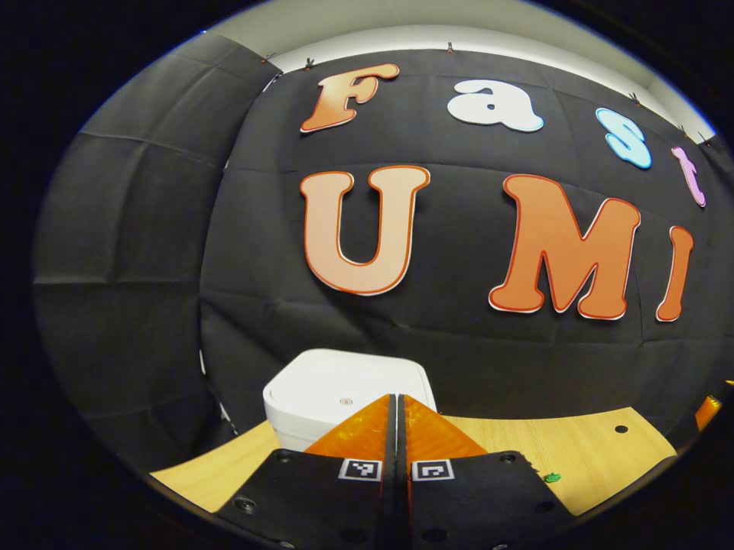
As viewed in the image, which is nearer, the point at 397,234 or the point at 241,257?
the point at 397,234

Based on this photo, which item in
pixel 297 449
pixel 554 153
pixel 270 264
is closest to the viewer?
pixel 297 449

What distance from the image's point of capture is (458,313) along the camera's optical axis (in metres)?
0.512

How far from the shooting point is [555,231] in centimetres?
39.2

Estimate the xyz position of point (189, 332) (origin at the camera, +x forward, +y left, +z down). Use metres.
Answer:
(0.619, 0.584, 0.203)

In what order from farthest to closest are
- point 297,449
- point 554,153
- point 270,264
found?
point 270,264
point 554,153
point 297,449

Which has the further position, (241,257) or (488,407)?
(241,257)

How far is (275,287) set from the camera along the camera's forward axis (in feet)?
2.239

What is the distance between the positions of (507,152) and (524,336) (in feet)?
1.629

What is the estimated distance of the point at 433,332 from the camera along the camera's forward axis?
540 millimetres

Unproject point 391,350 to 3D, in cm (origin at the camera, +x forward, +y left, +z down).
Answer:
(58.9, -5.8, 21.6)

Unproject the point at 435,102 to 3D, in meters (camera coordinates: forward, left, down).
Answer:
(0.510, -0.173, -0.560)

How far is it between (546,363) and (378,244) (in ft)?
1.769

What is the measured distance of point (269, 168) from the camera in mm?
685

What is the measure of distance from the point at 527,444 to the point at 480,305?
0.489 metres

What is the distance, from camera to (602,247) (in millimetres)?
340

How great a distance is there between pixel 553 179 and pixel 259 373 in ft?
3.423

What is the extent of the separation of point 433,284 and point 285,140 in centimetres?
70.5

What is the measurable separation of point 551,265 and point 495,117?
45.7cm

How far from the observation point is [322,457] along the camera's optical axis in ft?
0.233

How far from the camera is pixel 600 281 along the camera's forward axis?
0.351 m

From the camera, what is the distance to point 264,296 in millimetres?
687

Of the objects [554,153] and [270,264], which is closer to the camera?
[554,153]
